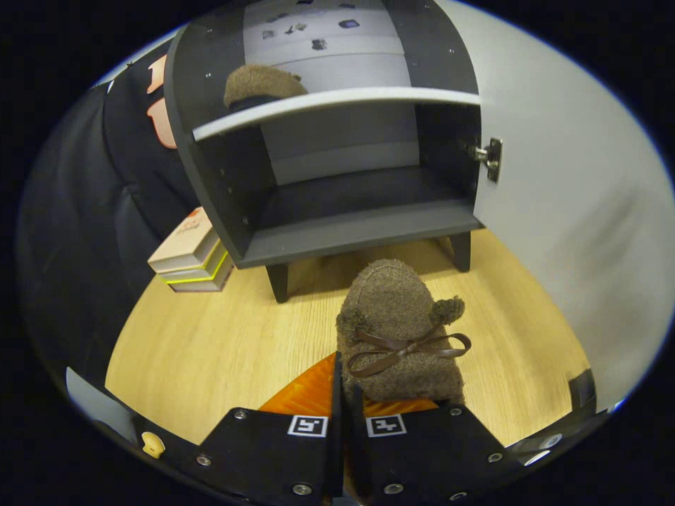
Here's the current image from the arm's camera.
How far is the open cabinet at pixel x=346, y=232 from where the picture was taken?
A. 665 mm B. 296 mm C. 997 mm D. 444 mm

B.

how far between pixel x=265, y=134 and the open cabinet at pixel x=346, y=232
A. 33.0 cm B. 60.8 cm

A.

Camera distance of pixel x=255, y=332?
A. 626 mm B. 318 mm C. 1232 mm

B.

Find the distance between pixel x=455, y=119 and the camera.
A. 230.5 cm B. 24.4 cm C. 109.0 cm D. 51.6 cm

B.

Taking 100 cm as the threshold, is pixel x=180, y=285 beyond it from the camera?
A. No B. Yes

A.

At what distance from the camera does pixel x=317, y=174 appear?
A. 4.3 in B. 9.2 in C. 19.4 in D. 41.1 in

C.

